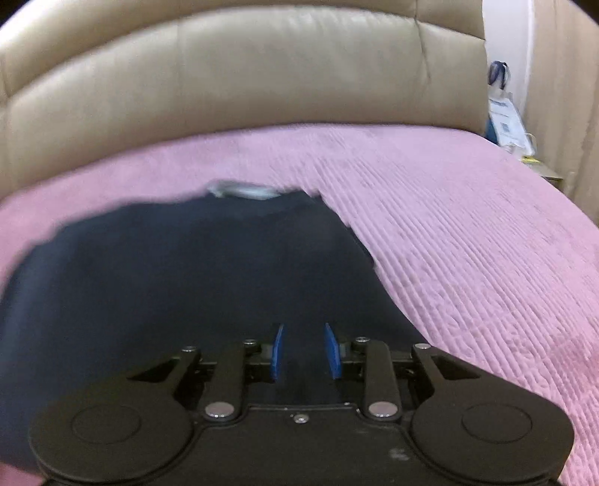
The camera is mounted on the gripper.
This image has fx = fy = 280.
Query: Locate a headboard and estimate the distance from the camera (cm).
Result: x=243, y=75, 56.3 cm
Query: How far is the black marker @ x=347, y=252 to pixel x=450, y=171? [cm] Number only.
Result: black marker not visible
Query: Give a pixel on the bed, and its distance along the optical axis in cm.
Result: x=467, y=243, 32.0 cm
Query: Pixel x=297, y=130: more than 160 cm from the lens or not?
Result: no
